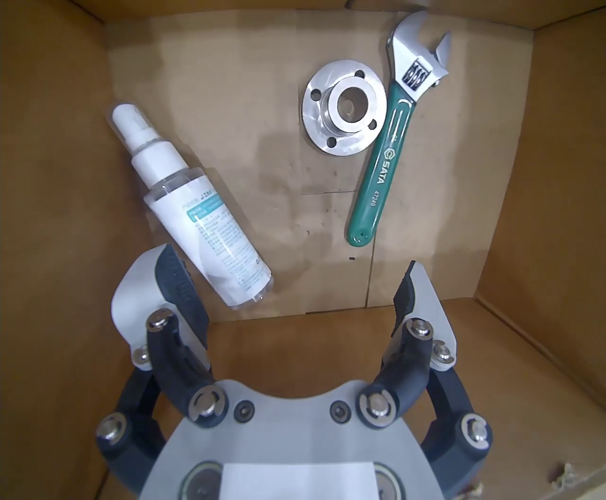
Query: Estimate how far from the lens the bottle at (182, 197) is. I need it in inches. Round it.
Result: 5 in
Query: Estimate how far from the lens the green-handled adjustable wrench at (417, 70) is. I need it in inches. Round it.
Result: 5 in
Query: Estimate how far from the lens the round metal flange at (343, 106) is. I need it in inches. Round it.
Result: 6 in
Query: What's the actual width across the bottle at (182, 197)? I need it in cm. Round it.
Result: 3 cm
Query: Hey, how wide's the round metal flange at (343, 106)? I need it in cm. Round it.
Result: 5 cm
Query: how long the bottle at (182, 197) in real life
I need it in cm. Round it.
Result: 14 cm
